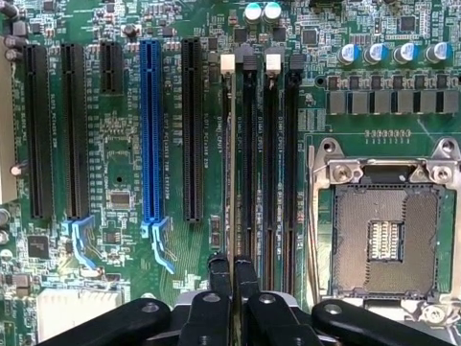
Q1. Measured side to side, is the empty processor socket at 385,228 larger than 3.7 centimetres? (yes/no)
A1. Yes.

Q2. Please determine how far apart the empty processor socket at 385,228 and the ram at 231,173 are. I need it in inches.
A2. 3.2 inches.

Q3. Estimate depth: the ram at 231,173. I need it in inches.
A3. 7.4 inches.

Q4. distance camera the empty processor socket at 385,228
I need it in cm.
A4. 18.6 centimetres.

